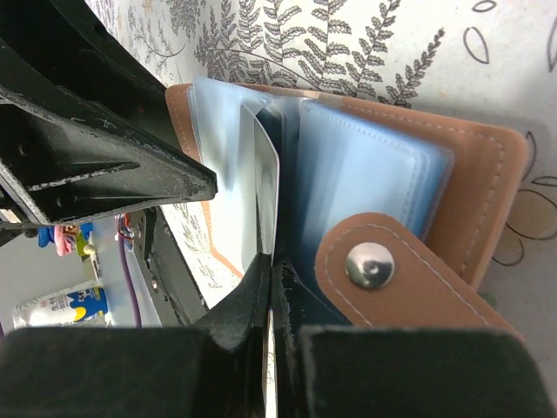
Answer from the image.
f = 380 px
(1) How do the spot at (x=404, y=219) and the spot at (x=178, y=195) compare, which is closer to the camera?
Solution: spot at (x=404, y=219)
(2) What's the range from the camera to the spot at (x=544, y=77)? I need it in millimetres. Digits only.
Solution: 78
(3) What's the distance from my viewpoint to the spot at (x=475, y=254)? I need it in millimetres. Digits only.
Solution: 82
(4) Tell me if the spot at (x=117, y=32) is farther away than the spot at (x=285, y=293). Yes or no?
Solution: yes
